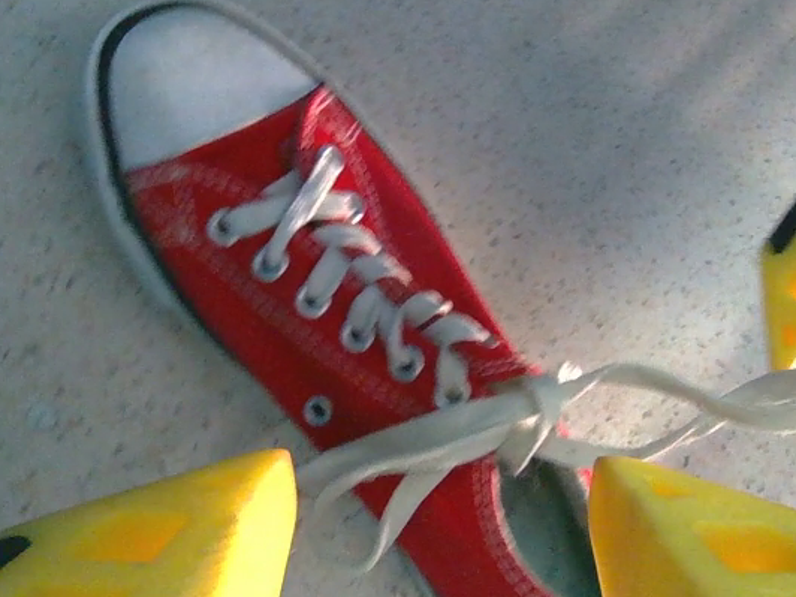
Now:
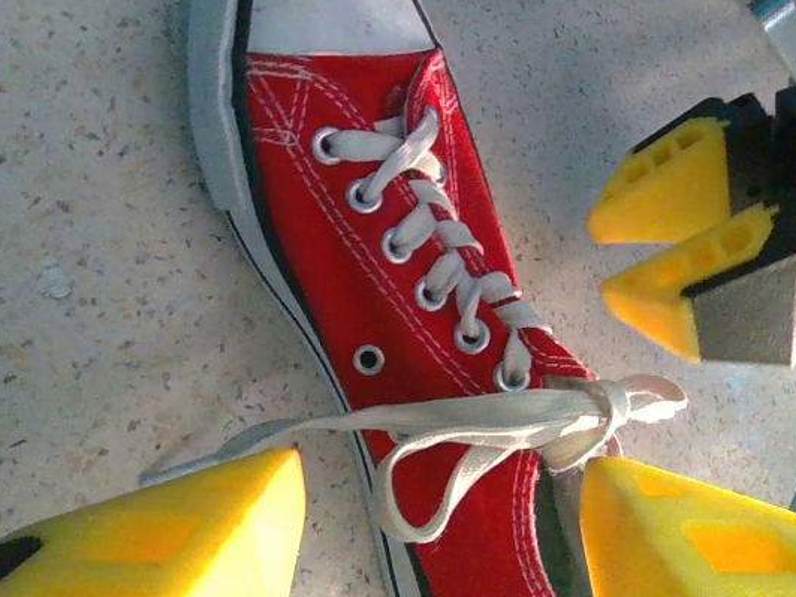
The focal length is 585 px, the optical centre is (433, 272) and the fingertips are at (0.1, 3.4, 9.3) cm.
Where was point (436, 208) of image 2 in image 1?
[346, 250]
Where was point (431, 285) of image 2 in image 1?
[356, 325]
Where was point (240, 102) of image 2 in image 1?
[134, 217]
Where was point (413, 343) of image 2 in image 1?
[350, 386]
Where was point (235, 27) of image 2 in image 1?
[107, 153]
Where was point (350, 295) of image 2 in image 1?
[283, 358]
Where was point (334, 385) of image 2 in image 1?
[304, 436]
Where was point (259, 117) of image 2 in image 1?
[153, 226]
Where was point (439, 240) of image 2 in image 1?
[354, 279]
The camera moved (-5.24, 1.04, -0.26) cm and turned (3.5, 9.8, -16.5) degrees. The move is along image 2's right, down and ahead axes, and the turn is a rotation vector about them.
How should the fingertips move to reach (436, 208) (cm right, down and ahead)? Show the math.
Same point in image 1: (346, 250)
Lens distortion: small
Without the rotation = (346, 250) rotated by (-3.5, -9.8, 16.5) degrees = (247, 246)
Parallax in x = 247 - 436 = -189 px
Pixels from centre = 247 - 433 = -186 px
Depth = (focal length × move right - pixels from centre × move ahead) / parallax = (585 × (-5.24) - (-186) × (-0.26)) / (-189) = (-3065.4 - 48.36) / (-189) = -3113.76 / (-189) = 16.5 cm
Right of the camera = (x - centre x) × depth / focal length = (436 - 433) × 16.5 / 585 = 0.1 cm
Down from the camera = (y - centre y) × depth / focal length = (208 - 272) × 16.5 / 585 = -1.8 cm
From the fingertips = (right, down, depth) - fingertips = (0.1, -1.8, 16.5) - (0.1, 3.4, 9.3) = (0.0, -5.2, 7.2) cm
Between the fingers? no
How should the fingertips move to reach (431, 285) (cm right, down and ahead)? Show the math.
Same point in image 1: (356, 325)
Lens distortion: small
Without the rotation = (356, 325) rotated by (-3.5, -9.8, 16.5) degrees = (233, 324)
Parallax in x = 233 - 431 = -198 px
Pixels from centre = 233 - 433 = -200 px
Depth = (focal length × move right - pixels from centre × move ahead) / parallax = (585 × (-5.24) - (-200) × (-0.26)) / (-198) = (-3065.4 - 52) / (-198) = -3117.4 / (-198) = 15.7 cm
Right of the camera = (x - centre x) × depth / focal length = (431 - 433) × 15.7 / 585 = -0.1 cm
Down from the camera = (y - centre y) × depth / focal length = (285 - 272) × 15.7 / 585 = 0.3 cm
From the fingertips = (right, down, depth) - fingertips = (-0.1, 0.3, 15.7) - (0.1, 3.4, 9.3) = (-0.2, -3.1, 6.4) cm
Between the fingers? no
